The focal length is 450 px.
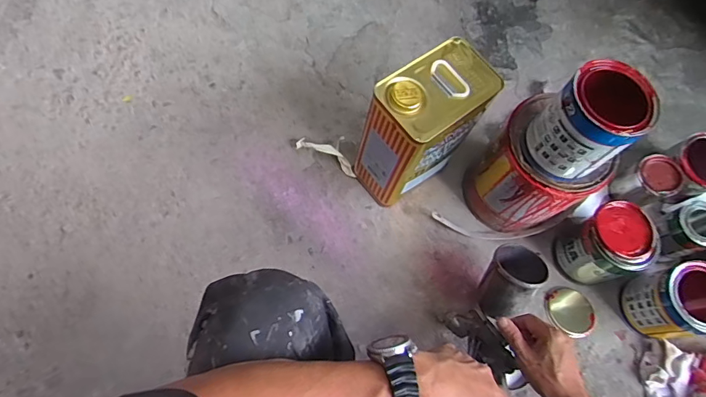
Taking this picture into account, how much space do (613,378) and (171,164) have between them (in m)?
0.830

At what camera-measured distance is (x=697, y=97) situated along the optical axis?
0.873 meters

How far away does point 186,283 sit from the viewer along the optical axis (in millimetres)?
761

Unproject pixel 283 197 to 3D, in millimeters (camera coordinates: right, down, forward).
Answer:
(-126, -2, 803)

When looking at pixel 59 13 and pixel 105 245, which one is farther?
pixel 59 13

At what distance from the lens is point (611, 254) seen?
0.657 meters

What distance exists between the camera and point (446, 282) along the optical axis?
0.758 meters

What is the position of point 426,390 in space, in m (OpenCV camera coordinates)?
(0.060, 0.157, 0.365)

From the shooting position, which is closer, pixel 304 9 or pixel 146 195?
pixel 146 195

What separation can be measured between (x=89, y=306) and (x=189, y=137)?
0.341m

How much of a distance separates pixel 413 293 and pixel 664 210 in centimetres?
48.8

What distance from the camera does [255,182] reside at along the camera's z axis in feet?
2.665

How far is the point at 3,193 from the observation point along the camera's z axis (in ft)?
2.716

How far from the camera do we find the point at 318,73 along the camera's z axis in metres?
0.880

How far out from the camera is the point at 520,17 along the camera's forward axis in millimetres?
936

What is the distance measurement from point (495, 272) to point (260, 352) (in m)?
0.378

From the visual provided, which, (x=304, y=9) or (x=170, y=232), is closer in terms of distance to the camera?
(x=170, y=232)

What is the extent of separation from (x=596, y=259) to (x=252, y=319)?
54.2 cm

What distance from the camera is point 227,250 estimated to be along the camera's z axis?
0.781 m

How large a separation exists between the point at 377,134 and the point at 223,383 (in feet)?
1.270

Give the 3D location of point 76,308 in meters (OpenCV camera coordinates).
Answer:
(-0.471, 0.187, 0.760)
